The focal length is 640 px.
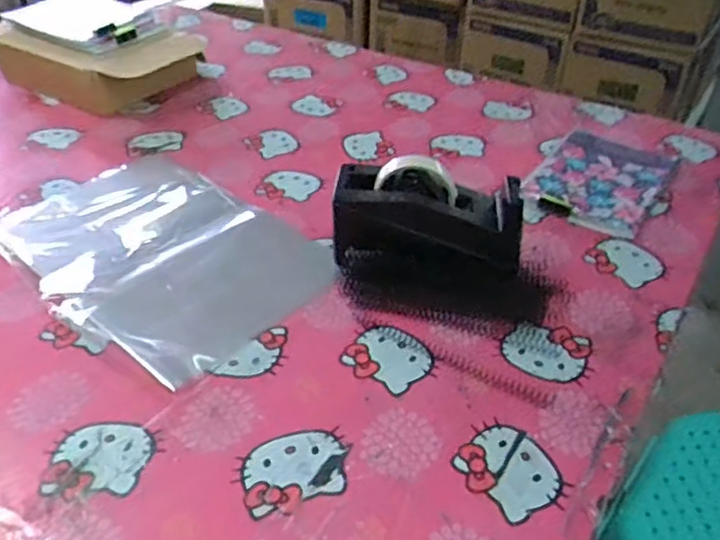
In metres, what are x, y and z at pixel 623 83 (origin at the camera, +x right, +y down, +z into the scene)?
(0.691, -0.490, 1.679)

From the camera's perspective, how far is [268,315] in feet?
2.13

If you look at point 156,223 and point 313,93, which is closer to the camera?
point 156,223

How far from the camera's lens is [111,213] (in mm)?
801

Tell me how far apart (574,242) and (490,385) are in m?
0.25

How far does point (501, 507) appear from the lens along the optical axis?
0.49 metres

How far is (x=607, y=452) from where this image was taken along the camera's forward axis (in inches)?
21.11

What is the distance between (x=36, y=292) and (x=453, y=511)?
479 mm

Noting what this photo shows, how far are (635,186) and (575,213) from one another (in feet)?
0.35

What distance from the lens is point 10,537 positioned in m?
0.47

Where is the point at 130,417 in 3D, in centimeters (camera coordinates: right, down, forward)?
(-19.9, 12.8, 55.6)

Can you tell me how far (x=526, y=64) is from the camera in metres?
1.80

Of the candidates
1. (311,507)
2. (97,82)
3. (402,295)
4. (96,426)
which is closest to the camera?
(311,507)

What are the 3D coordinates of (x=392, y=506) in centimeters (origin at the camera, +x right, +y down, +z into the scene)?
(2.5, 18.3, 49.5)

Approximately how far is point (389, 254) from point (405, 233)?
2.9 cm

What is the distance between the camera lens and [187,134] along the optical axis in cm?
98.1

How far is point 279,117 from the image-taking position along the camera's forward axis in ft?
3.34

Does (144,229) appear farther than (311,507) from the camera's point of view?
Yes

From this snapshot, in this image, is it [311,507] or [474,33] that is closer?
[311,507]

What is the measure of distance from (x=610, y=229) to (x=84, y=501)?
62.0 cm

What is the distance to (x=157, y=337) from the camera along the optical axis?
0.63m

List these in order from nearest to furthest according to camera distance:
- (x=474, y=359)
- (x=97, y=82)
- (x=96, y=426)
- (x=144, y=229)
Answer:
(x=96, y=426) < (x=474, y=359) < (x=144, y=229) < (x=97, y=82)

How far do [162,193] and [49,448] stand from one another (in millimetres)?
396
